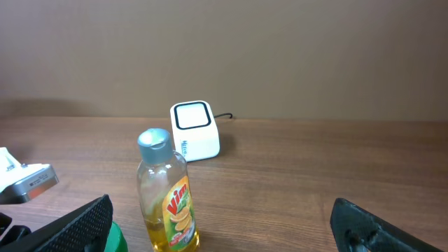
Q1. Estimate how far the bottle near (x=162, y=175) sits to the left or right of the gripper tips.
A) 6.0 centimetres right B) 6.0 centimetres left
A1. B

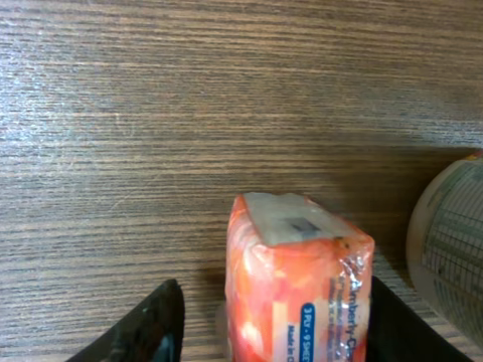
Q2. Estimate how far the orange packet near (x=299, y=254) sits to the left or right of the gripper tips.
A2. 0.6 centimetres right

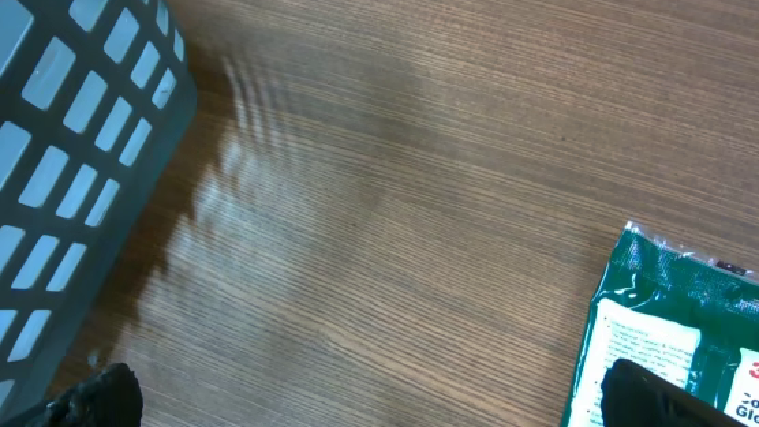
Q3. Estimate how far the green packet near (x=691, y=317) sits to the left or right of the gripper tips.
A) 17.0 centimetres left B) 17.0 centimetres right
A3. B

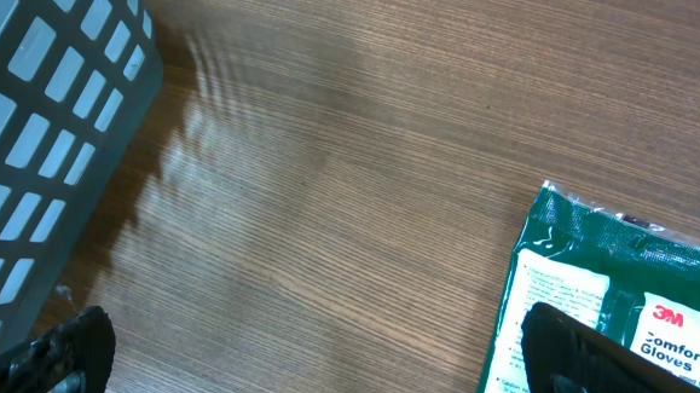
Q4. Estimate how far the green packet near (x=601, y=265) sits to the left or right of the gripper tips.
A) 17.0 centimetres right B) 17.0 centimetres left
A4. A

